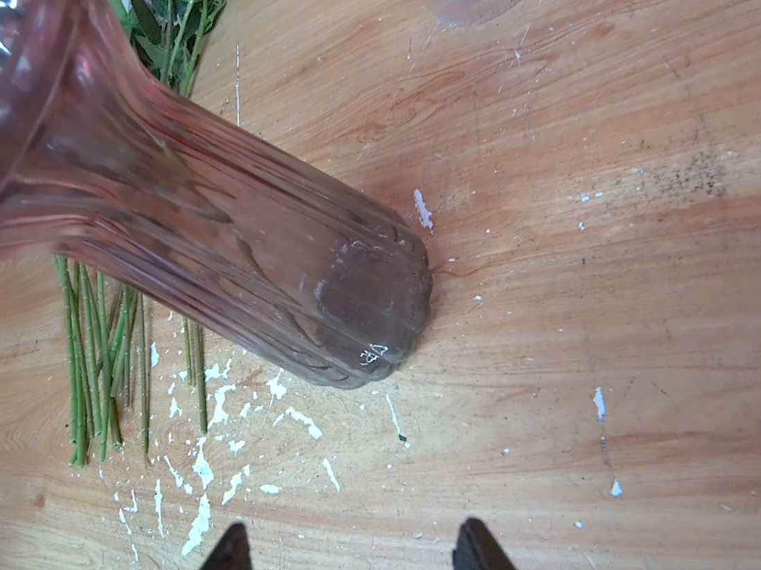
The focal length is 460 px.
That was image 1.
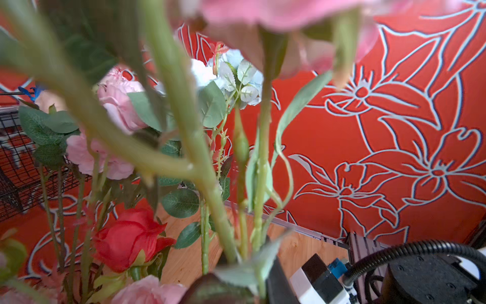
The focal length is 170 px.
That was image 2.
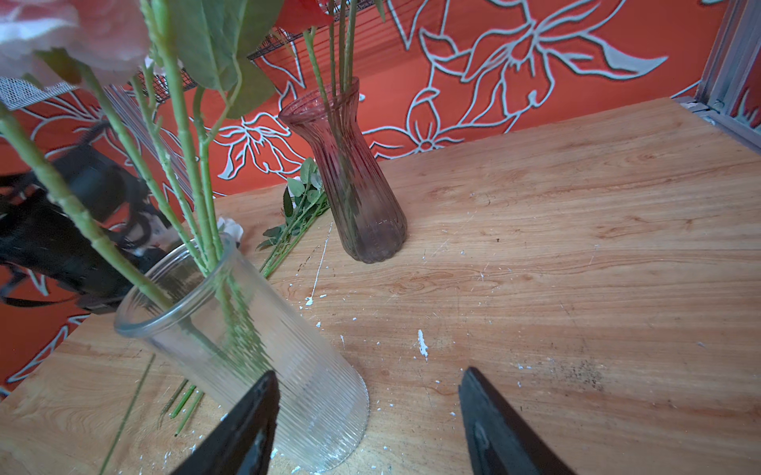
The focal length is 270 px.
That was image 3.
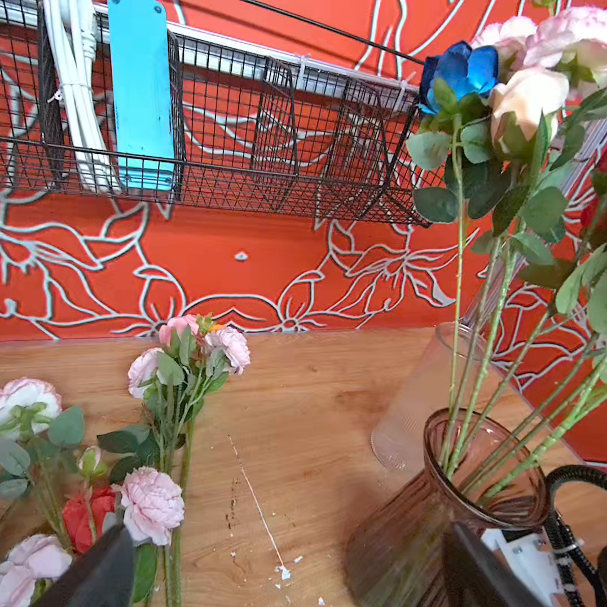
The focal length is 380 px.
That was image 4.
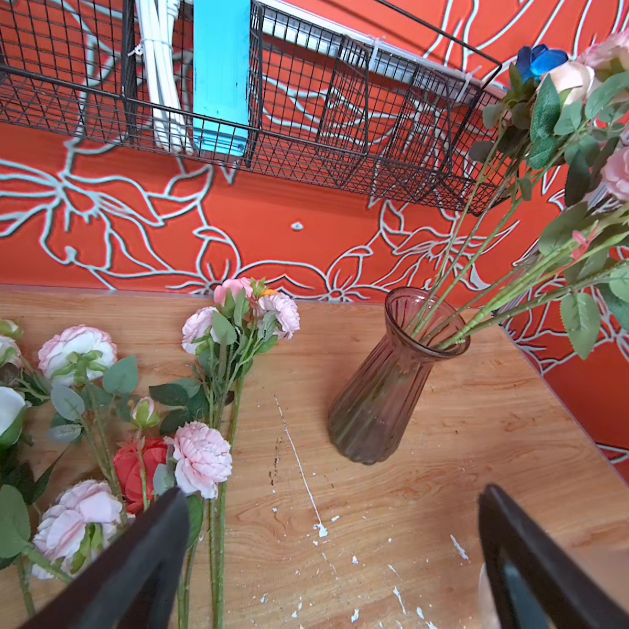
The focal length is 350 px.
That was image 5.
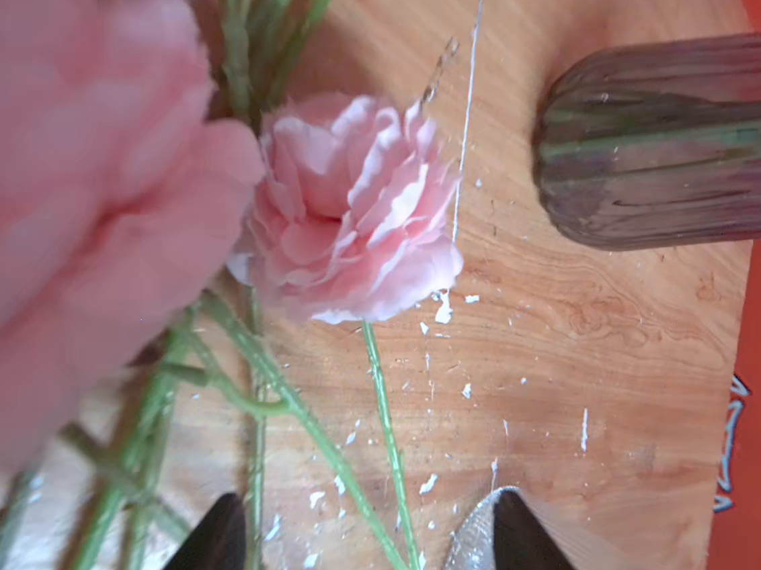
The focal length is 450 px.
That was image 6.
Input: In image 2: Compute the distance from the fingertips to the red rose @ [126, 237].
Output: From the fingertips, the distance to the red rose @ [126, 237] comes to 5.9 inches.
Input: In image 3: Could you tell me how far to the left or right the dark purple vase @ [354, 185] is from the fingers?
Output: I need to move sideways to line up with the dark purple vase @ [354, 185], and the move is 0.7 inches left.
